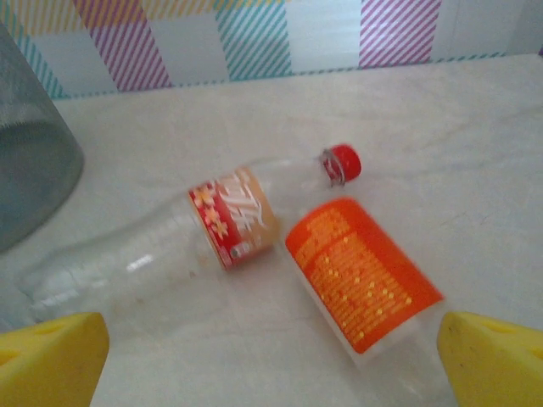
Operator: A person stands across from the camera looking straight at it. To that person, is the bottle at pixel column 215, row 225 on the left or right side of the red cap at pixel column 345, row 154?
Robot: Right
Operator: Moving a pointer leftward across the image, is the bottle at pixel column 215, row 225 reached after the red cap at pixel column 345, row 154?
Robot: Yes
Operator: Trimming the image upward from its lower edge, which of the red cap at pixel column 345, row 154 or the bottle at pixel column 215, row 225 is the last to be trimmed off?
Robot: The red cap
